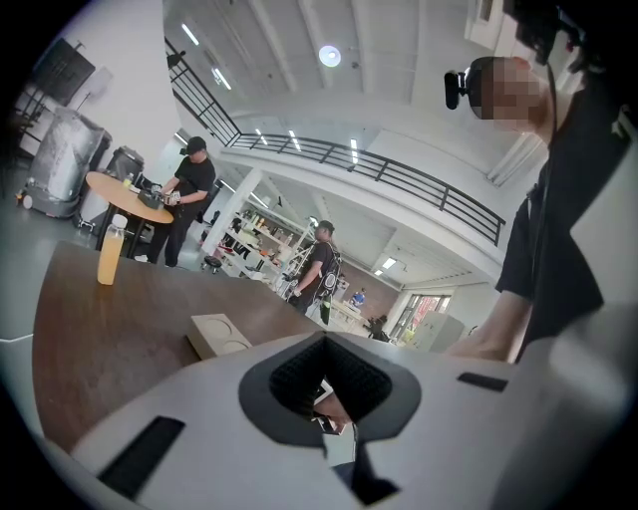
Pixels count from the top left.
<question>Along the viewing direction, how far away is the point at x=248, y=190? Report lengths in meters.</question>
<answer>Approximately 3.185 m.</answer>
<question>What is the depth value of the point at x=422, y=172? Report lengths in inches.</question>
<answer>Approximately 91.6 in.</answer>
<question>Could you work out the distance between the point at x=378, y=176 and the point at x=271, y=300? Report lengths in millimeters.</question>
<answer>Approximately 2793 mm.</answer>
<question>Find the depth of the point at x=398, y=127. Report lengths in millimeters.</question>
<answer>Approximately 2798 mm.</answer>
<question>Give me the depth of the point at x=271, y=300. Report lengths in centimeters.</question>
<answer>Approximately 95.4 cm.</answer>
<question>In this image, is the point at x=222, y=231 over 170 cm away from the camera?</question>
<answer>Yes.</answer>
